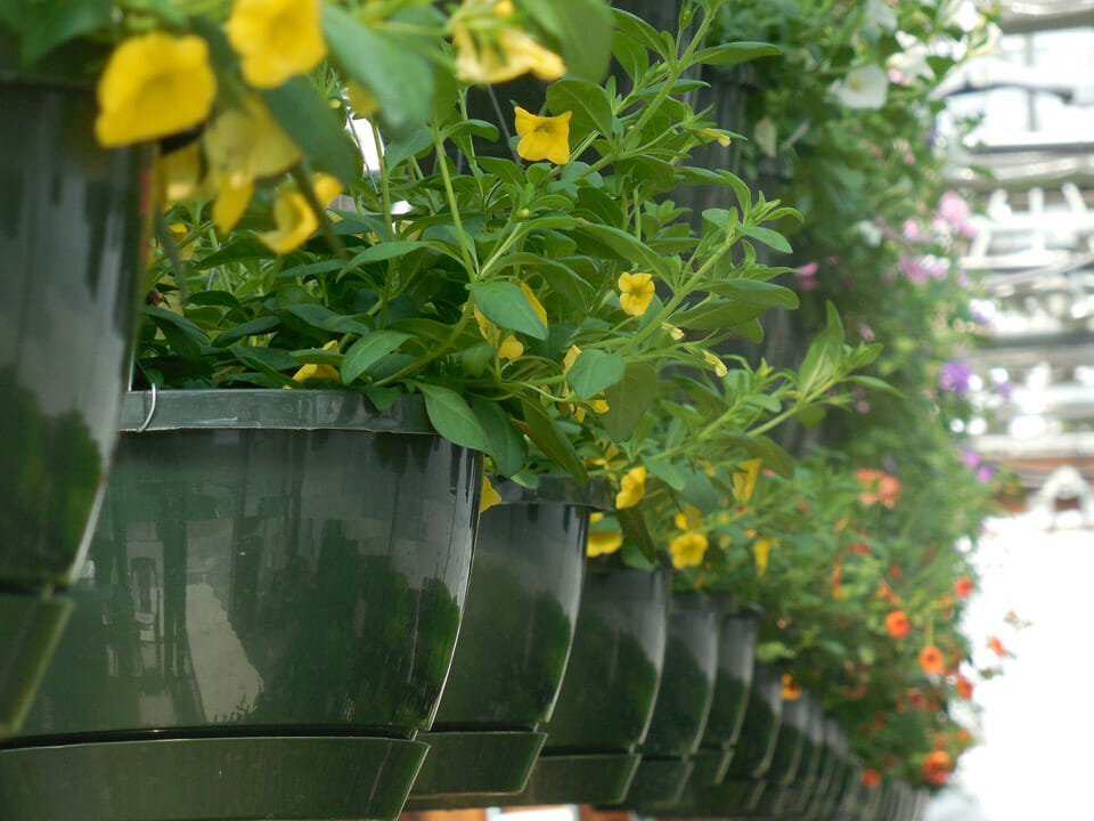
Query: For the yellow flower at (154,88), is its width over 60 millimetres? Answer yes or no.
Result: No.
Query: To pick up the green leaf at (383,68), how wide is it across? In millimetres, please. Reply in plain English.
Result: Edge to edge, the green leaf at (383,68) spans 22 millimetres.
Query: Where along the depth axis is the glossy green planter at (509,643), counting from the camera? In millimetres, please. Reply in plain English.
Result: The distance from the camera to the glossy green planter at (509,643) comes out to 1147 millimetres.
Query: what's the real distance the glossy green planter at (509,643) to the planter rim at (269,411)
In millimetres, please. Reply in plain English.
Result: A straight line from the glossy green planter at (509,643) to the planter rim at (269,411) would be 297 millimetres long.
Query: Estimate how far from the lens the planter rim at (269,411) is. In millimetres, please. Reply in plain English.
Result: Measured from the camera, the planter rim at (269,411) is 895 millimetres away.
Query: From where this photo was taken, how far away is the yellow flower at (154,88)? In millimetres, please. Reply in plain English.
Result: The yellow flower at (154,88) has a depth from the camera of 633 millimetres.
Query: How far away does the green leaf at (383,68) sit from the point where this was shot? In millimetres, please. Reply in plain English.
Result: The green leaf at (383,68) lies at roughly 642 millimetres from the camera.
